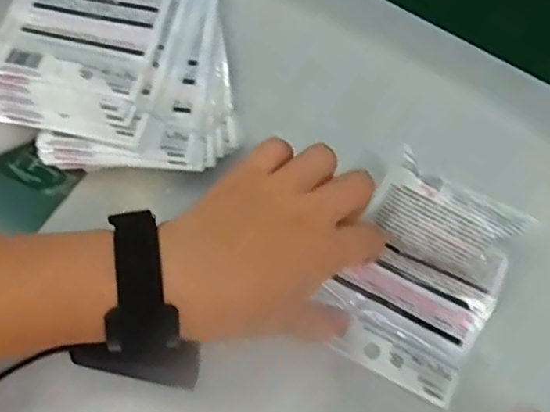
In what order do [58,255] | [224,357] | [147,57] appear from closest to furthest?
[58,255] → [224,357] → [147,57]

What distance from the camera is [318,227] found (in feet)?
1.079

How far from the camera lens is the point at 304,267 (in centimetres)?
32.7

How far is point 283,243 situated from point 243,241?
0.021 meters

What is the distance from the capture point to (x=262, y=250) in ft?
1.042

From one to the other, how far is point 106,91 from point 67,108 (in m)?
0.026

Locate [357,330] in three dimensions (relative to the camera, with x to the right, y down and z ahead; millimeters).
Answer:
(48, 74, 376)

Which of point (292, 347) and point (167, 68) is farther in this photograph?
point (167, 68)

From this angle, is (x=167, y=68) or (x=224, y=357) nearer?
(x=224, y=357)

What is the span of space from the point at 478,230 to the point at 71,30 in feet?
0.936

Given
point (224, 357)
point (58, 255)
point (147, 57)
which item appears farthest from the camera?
point (147, 57)

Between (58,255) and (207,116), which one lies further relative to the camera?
(207,116)

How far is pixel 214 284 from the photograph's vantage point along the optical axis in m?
0.311

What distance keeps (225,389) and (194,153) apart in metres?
0.144

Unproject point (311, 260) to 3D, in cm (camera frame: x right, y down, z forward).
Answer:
(1.8, 2.9, 32.8)

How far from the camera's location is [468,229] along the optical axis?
369mm

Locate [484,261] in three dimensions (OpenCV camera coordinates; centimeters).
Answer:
(11.8, 3.2, 37.1)

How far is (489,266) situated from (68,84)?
0.275 meters

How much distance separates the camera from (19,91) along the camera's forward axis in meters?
0.383

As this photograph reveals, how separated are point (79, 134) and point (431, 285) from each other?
23.5cm

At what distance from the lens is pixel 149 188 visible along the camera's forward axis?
1.271 feet

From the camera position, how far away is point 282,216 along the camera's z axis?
32.4cm

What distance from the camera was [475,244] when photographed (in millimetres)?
368
